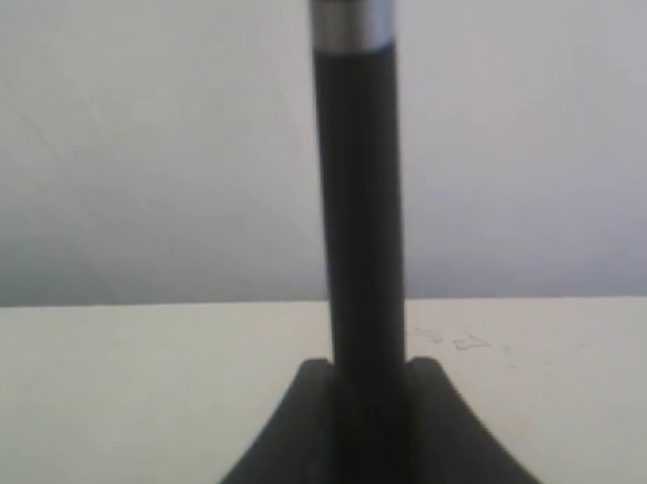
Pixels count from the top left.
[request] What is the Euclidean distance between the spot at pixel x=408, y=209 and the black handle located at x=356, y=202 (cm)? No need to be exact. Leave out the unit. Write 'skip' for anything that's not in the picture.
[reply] 42
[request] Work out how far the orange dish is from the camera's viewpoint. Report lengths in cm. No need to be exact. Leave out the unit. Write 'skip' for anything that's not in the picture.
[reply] skip
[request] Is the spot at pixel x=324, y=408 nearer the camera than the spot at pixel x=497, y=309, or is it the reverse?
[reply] spot at pixel x=324, y=408
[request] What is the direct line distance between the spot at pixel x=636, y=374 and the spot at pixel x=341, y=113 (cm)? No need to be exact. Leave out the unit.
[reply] 35
